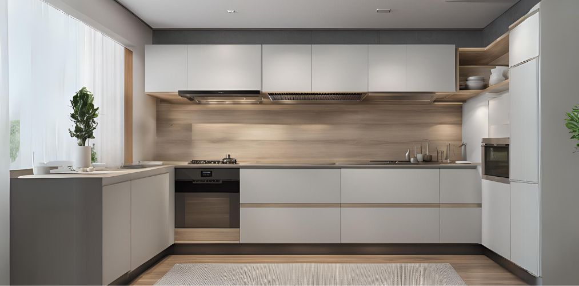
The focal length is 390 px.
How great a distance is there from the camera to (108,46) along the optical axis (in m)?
3.83

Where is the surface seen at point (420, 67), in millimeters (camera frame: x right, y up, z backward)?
(1427, 820, -4277)

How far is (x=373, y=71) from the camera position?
4289 millimetres

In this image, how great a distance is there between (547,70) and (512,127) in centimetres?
55

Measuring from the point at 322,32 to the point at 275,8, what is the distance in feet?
2.94

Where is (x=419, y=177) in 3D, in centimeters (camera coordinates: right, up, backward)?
(136, -35, -409)

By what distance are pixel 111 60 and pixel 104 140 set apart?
81 centimetres

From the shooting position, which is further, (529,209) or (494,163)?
(494,163)

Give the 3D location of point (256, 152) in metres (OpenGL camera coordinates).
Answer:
(-0.41, -0.12, -4.81)

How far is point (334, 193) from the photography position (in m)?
4.09

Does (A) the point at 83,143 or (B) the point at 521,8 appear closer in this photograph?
(A) the point at 83,143

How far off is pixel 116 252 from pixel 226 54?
2361 millimetres

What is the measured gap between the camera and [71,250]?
2607mm

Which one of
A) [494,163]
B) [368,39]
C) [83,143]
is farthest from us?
[368,39]

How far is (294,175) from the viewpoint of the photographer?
4094 millimetres

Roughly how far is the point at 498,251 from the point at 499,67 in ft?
6.14

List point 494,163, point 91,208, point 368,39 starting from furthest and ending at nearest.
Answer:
point 368,39 > point 494,163 > point 91,208

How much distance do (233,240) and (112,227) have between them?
1509 mm

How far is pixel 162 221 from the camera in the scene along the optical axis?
3.82 meters

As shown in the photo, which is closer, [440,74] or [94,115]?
[94,115]

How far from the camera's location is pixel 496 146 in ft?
11.9

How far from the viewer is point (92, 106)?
3078mm

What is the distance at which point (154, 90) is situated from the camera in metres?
4.35
